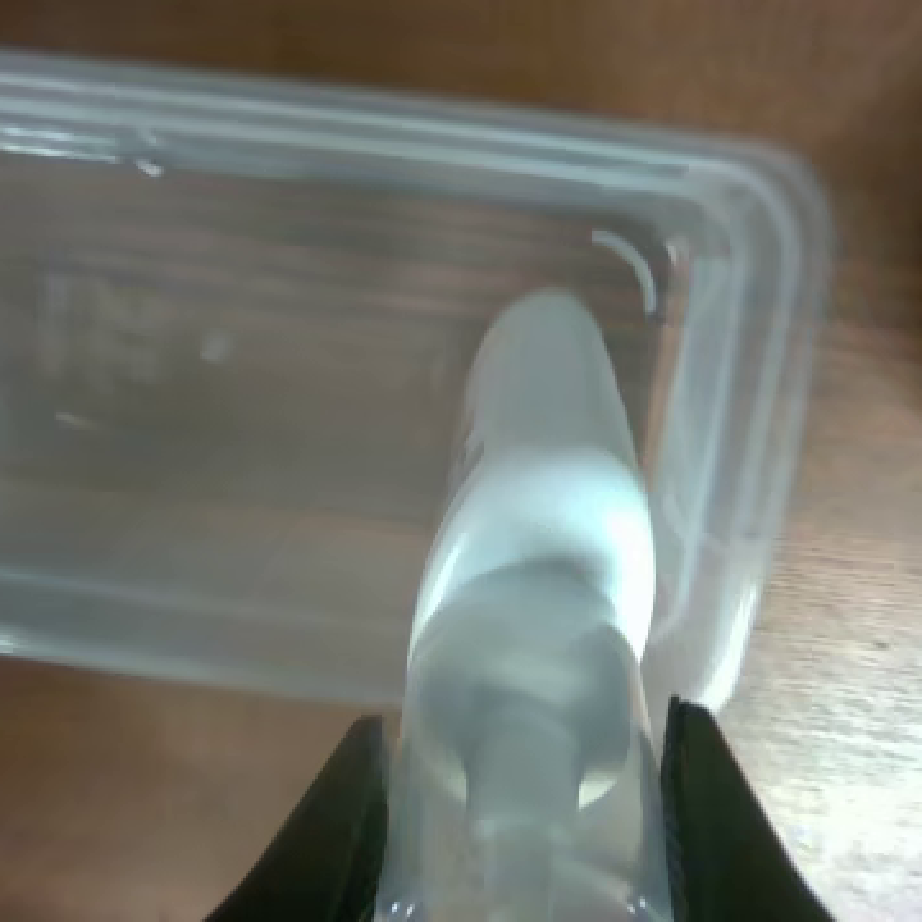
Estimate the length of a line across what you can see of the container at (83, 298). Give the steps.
Real size ≈ 21.3 cm
Edge pixels: (186, 678), (253, 80)
Apparent size = √((253 − 186)² + (678 − 80)²) = 602 px
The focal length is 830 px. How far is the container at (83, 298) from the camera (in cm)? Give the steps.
Distance = focal length × real size ÷ apparent size = 830 × 21.3 ÷ 602 = 29.4 cm
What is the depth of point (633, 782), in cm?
7.5
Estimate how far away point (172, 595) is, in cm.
30.6
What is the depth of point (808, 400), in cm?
27.5
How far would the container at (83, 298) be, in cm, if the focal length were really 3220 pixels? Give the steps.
Distance = focal length × real size ÷ apparent size = 3220 × 21.3 ÷ 602 = 113.9 cm
